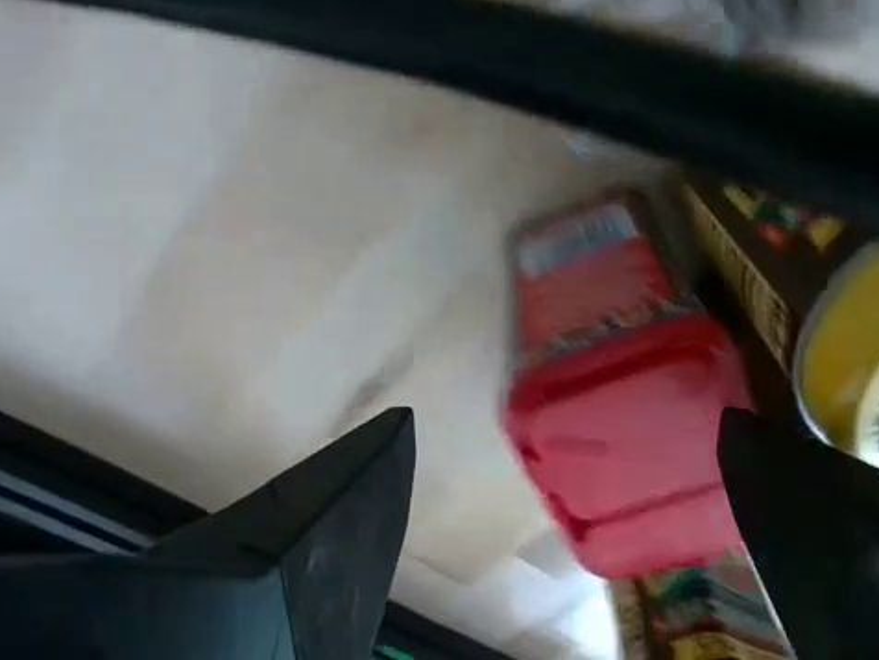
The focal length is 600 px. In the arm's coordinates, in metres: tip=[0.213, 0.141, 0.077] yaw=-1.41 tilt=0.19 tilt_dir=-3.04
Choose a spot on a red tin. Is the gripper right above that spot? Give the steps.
Red tin: pixel (623, 411)
Where the gripper would land: (567, 407)
Offset right in the image ≈ 0.010 m
Offset up in the image ≈ -0.001 m
Image right, in the arm's axes = (cos(yaw), sin(yaw)) = (cos(-1.41), sin(-1.41)) = (0.160, -0.987)
Image up, in the arm's axes = (-sin(yaw), cos(yaw)) = (0.987, 0.160)
Move = offset right × image right + offset up × image up = 0.010 × (0.160, -0.987) + (-0.001) × (0.987, 0.160) = (0.001, -0.010) m
New position = tip + move = (0.213, 0.141) + (0.001, -0.010) = (0.214, 0.131) m
Length of the move = √(0.001² + (-0.010)²) = 0.010 m
Lined up (within 0.02 m)? 0.010 < 0.02, so yes
